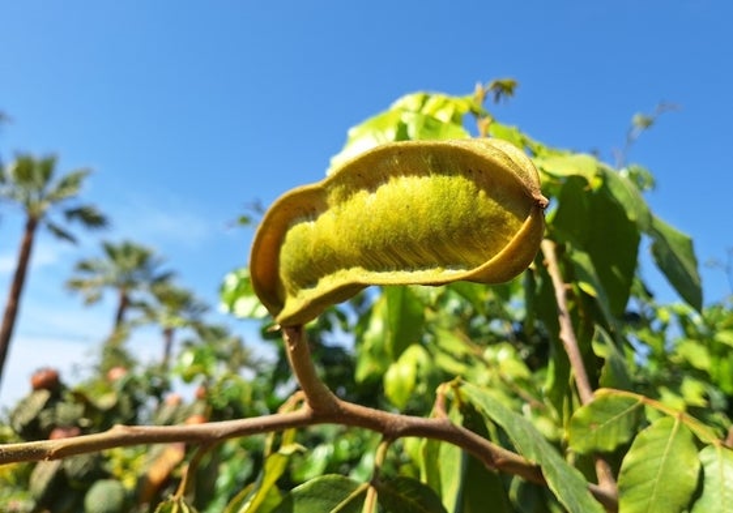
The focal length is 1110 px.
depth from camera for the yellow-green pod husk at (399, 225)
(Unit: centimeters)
around 32.2 cm
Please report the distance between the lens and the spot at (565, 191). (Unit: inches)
around 19.9 in
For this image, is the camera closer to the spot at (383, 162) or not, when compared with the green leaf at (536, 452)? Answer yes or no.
yes
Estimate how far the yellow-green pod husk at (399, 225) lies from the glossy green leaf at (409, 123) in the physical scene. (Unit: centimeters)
around 17.5 cm
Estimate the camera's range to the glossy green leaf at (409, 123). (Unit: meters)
around 0.489 m
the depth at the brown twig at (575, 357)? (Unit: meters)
around 0.463 m
